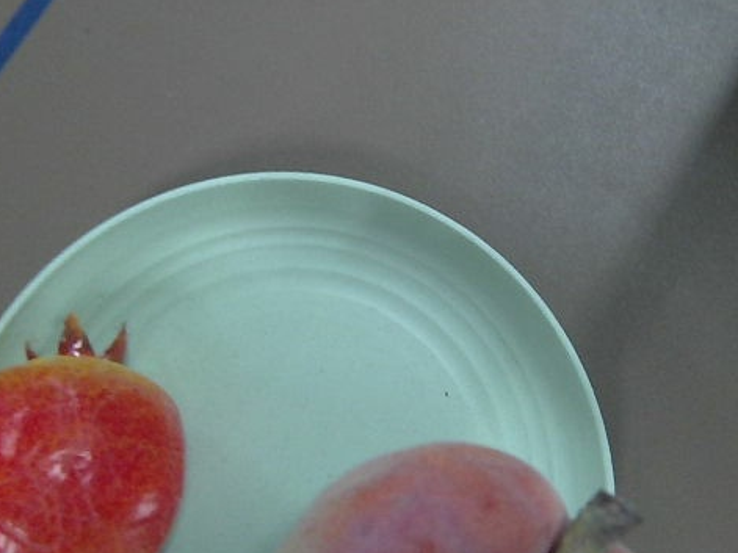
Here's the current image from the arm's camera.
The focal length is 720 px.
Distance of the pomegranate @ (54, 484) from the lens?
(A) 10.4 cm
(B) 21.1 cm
B

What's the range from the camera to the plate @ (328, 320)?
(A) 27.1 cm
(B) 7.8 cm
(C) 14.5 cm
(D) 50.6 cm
A

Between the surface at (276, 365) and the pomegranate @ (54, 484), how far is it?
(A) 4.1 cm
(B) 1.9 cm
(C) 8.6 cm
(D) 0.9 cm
C

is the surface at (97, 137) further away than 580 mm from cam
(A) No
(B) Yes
A

